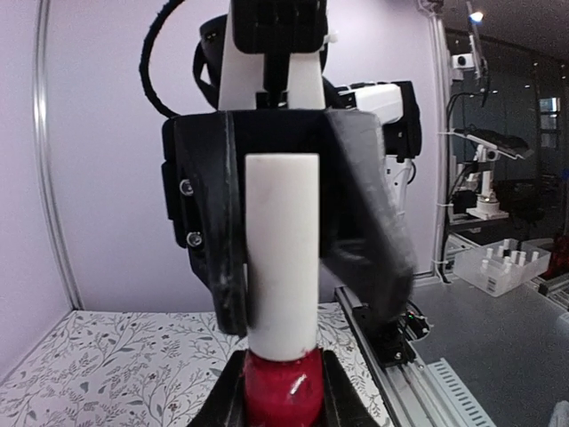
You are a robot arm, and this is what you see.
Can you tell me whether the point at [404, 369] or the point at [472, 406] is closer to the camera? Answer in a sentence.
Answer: Looking at the point at [404, 369] and the point at [472, 406], what sits nearer the lens is the point at [472, 406].
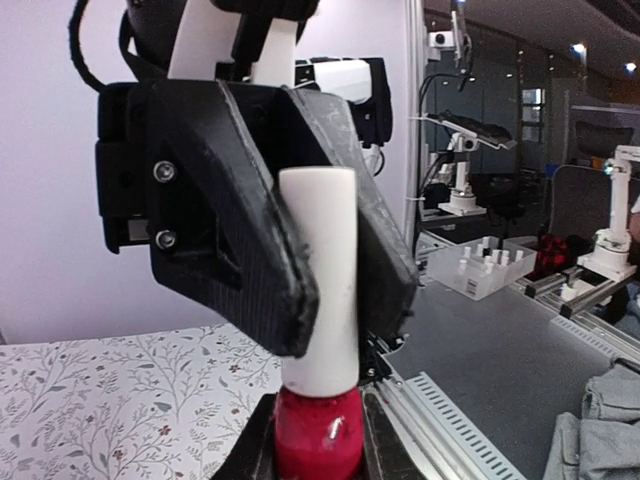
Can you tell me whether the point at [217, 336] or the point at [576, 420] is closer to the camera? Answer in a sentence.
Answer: Looking at the point at [217, 336] and the point at [576, 420], what sits nearer the lens is the point at [576, 420].
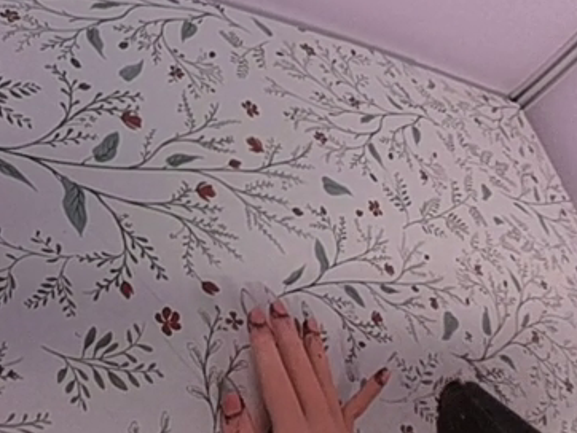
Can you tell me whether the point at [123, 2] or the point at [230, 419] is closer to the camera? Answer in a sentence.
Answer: Looking at the point at [123, 2] and the point at [230, 419], what sits nearer the lens is the point at [230, 419].
